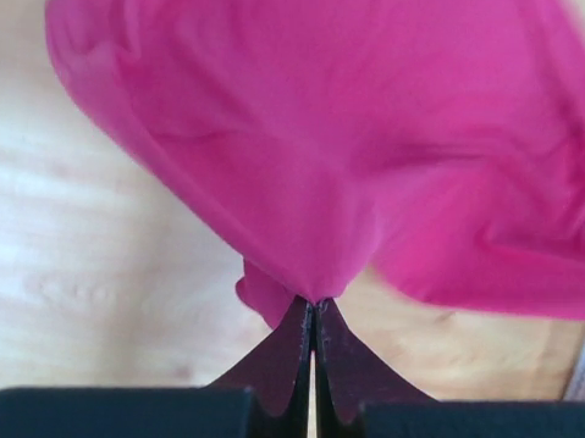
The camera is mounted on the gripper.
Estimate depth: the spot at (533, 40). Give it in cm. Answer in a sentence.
That's 45.3cm.
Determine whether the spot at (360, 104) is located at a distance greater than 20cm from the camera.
Yes
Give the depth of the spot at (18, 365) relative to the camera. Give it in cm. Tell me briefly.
33.9cm, roughly.
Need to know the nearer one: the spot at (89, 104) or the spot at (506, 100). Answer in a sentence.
The spot at (89, 104) is nearer.
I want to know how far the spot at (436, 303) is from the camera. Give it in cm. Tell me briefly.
Maybe 45.7cm.
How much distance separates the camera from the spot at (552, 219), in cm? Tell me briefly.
Approximately 47.2cm.
